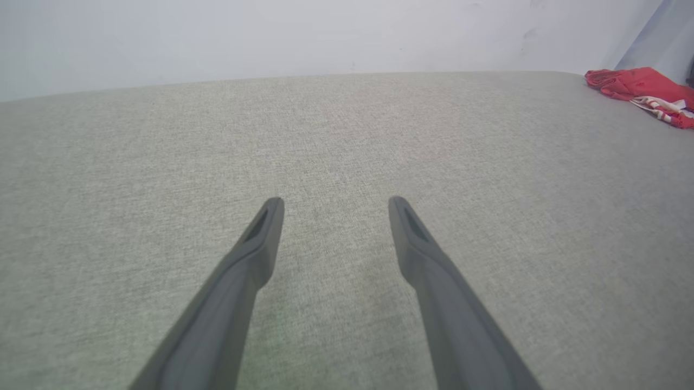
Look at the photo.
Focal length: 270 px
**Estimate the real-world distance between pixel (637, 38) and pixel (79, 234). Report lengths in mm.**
approx. 1481 mm

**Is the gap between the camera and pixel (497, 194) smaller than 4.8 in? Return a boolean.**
false

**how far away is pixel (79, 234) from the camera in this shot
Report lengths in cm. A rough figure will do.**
approx. 14 cm

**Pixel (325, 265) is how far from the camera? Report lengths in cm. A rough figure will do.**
approx. 14 cm

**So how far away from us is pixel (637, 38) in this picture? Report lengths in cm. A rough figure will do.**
approx. 87 cm

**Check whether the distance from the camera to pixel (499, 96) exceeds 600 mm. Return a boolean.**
false

